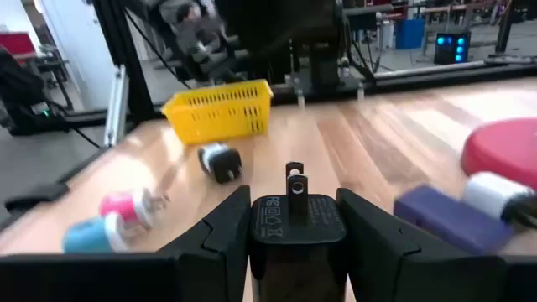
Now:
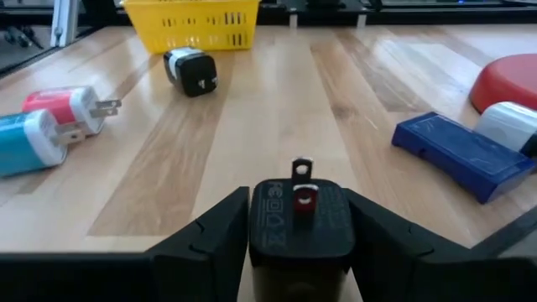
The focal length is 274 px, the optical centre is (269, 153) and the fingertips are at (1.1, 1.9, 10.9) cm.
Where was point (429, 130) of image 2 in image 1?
[422, 202]
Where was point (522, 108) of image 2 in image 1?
[497, 178]
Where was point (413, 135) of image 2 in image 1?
[409, 208]
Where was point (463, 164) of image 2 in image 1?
[452, 231]
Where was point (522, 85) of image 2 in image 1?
[499, 153]
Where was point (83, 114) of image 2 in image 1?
[143, 213]
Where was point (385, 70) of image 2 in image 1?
[385, 141]
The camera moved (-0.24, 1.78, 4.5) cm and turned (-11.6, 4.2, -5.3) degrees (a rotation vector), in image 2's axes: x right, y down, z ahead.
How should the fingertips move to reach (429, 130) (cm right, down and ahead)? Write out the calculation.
Same point in image 1: (422, 202)
Lens distortion: small
Without the rotation = (422, 202) rotated by (11.6, -4.2, 5.3) degrees = (392, 158)
Disparity in x = 392 − 429 = -37 px
Pixels from centre = 392 − 269 = 123 px
Depth = (focal length × move right − pixels from centre × move ahead) ÷ disparity = (274 × (-0.24) − 123 × 4.5) ÷ (-37) = (-65.76 − 553.5) ÷ (-37) = -619.26 ÷ (-37) = 16.7 cm
Right of the camera = (x − centre x) × depth ÷ focal length = (429 − 269) × 16.7 ÷ 274 = 9.8 cm
Down from the camera = (y − centre y) × depth ÷ focal length = (130 − 153) × 16.7 ÷ 274 = -1.4 cm
Offset = (right, down, depth) − fingertips = (9.8, -1.4, 16.7) − (1.1, 1.9, 10.9) = (8.7, -3.3, 5.8) cm
Between the fingers? no
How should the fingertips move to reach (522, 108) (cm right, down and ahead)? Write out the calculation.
Same point in image 1: (497, 178)
Lens distortion: small
Without the rotation = (497, 178) rotated by (11.6, -4.2, 5.3) degrees = (463, 141)
Disparity in x = 463 − 522 = -59 px
Pixels from centre = 463 − 269 = 194 px
Depth = (focal length × move right − pixels from centre × move ahead) ÷ disparity = (274 × (-0.24) − 194 × 4.5) ÷ (-59) = (-65.76 − 873) ÷ (-59) = -938.76 ÷ (-59) = 15.9 cm
Right of the camera ≈ 14.9 cm
Down from the camera ≈ -2.6 cm
Offset = (right, down, depth) − fingertips = (14.9, -2.6, 15.9) − (1.1, 1.9, 10.9) = (13.8, -4.5, 5.0) cm
Between the fingers? no
